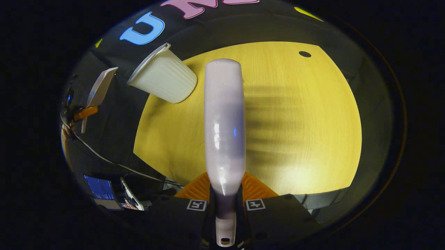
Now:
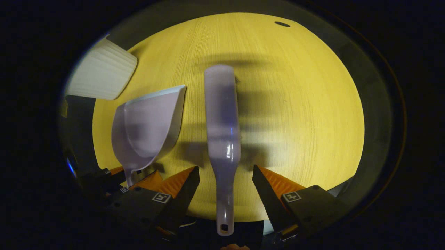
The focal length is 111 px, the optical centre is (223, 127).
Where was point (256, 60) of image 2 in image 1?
[281, 96]
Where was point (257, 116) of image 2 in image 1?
[277, 129]
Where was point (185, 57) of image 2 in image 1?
hidden
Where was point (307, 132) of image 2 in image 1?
[305, 141]
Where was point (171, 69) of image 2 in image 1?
hidden
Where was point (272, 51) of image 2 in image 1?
[293, 89]
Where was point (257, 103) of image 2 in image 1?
[278, 123]
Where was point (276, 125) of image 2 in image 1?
[287, 135]
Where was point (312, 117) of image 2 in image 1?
[310, 133]
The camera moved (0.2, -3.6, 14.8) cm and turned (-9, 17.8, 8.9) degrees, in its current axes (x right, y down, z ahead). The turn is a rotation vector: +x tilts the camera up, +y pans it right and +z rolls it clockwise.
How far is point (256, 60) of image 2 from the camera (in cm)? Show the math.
Match in image 1: (281, 96)
Lens distortion: too large to triangulate
Depth: about 16.0 cm
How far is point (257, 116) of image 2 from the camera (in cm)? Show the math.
Match in image 1: (277, 129)
Lens distortion: too large to triangulate
Depth: about 15.5 cm
